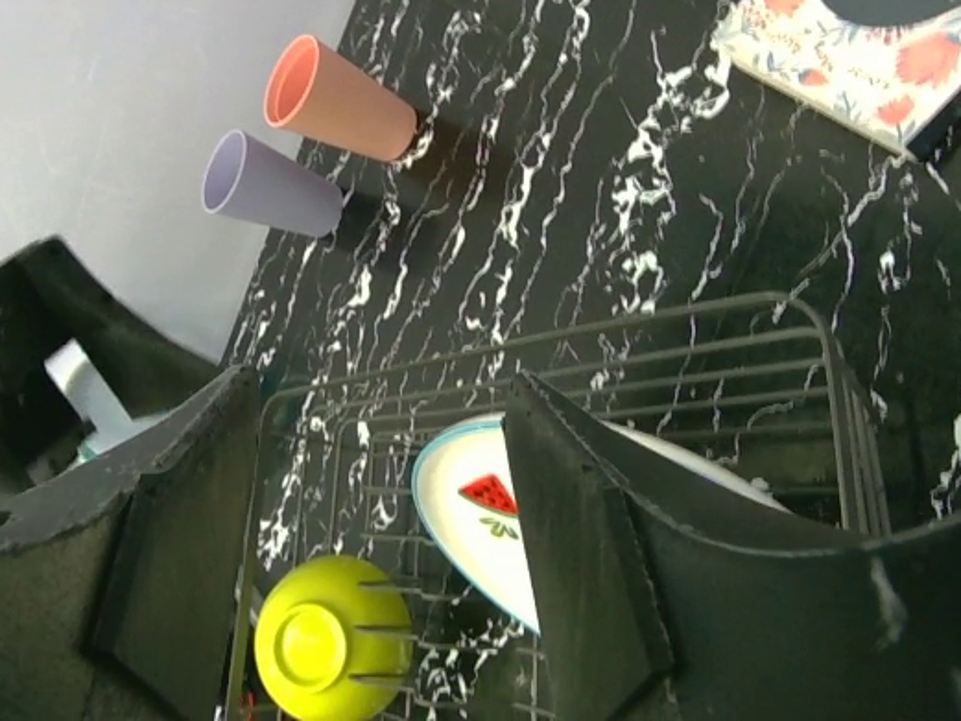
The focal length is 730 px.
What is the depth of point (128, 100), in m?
0.79
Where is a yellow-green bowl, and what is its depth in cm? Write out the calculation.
Pixel: (312, 646)
Opposite edges: (255, 638), (408, 638)
Size in the image = 408 − 255 = 153 px
Real size ≈ 10.2 cm
Depth = focal length × real size ÷ size in the image = 730 × 10.2 ÷ 153 = 48.7 cm
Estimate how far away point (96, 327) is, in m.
0.34
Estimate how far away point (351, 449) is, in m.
0.65
